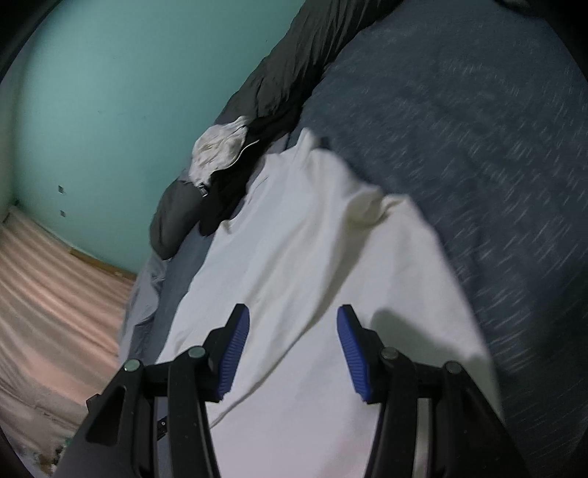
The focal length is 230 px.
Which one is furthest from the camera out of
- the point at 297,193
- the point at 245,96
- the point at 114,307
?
the point at 114,307

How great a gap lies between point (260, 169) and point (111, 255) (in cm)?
177.7

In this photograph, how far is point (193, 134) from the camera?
0.91 metres

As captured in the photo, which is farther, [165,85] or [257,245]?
[165,85]

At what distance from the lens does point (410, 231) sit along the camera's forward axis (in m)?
0.13

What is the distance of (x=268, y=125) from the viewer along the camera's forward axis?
19.83 inches

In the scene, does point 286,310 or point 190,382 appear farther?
point 286,310

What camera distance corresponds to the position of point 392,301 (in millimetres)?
125

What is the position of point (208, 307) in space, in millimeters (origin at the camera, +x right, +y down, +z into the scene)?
(-147, 95, 366)

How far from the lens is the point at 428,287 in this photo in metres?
0.11

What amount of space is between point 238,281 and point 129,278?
1.89 meters

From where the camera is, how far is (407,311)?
115 millimetres

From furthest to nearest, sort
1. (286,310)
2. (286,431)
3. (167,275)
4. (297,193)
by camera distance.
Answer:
(167,275)
(297,193)
(286,310)
(286,431)

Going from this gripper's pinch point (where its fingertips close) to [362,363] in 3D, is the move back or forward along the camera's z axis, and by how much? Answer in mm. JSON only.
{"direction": "back", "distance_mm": 56}

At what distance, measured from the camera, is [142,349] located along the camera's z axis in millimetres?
847

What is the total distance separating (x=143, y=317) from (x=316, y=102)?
3.916ft

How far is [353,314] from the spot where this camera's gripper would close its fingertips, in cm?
3.8

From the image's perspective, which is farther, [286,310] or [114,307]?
[114,307]

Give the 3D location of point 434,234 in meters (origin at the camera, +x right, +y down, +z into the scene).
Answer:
(0.087, -0.011, 0.119)

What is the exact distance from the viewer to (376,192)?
6.03 inches

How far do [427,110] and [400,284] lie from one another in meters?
0.17

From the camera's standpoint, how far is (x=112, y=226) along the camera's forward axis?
1.25m

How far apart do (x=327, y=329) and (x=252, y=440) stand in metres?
0.14

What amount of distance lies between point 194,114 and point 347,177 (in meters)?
1.00

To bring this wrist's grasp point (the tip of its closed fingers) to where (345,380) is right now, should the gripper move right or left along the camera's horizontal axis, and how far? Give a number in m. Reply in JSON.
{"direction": "right", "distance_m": 0.033}

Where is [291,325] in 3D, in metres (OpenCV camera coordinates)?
(-0.002, 0.063, 0.189)

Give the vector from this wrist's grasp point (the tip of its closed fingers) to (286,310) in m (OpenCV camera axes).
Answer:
(-0.007, 0.016, 0.071)
